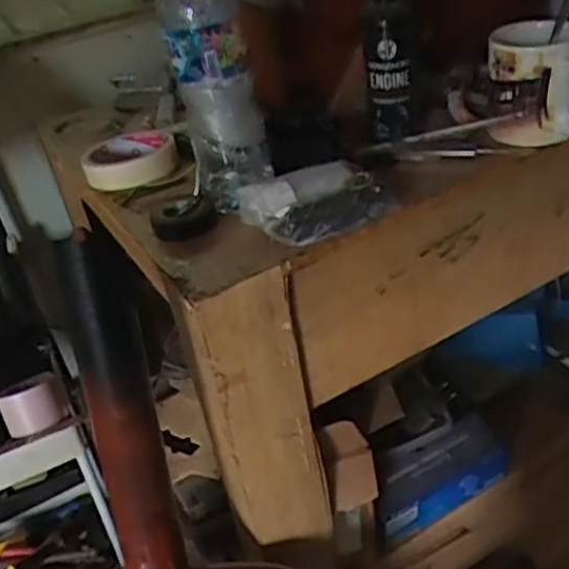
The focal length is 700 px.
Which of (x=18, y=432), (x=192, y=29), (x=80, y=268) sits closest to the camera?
(x=80, y=268)

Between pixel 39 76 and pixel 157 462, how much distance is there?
597 mm

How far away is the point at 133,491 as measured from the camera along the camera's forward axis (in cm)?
55.5

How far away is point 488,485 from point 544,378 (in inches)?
6.52

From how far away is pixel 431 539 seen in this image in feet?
2.801

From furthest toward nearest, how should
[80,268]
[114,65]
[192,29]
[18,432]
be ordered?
[114,65] > [18,432] > [192,29] > [80,268]

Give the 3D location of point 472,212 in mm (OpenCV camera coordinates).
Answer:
(173, -66, 640)

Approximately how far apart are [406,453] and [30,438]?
42.5 cm

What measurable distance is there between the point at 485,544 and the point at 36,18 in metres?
1.089

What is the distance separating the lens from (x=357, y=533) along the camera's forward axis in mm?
773

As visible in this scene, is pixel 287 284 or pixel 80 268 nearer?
pixel 80 268

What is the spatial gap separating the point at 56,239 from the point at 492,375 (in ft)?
2.101

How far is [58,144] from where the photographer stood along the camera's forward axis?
2.700 ft

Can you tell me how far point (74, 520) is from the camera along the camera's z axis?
0.968m

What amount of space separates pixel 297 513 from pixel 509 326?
1.187ft

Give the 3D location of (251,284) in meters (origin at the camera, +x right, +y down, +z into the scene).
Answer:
(-0.024, 0.000, 0.530)

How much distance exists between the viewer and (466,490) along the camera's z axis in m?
0.849

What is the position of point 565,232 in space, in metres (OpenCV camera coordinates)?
(0.288, -0.053, 0.712)

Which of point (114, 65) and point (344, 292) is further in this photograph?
point (114, 65)

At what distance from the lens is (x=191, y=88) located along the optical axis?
0.556 m

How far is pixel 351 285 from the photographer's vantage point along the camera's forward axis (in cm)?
60.2

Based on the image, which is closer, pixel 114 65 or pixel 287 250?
pixel 287 250

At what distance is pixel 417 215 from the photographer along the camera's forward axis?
583mm
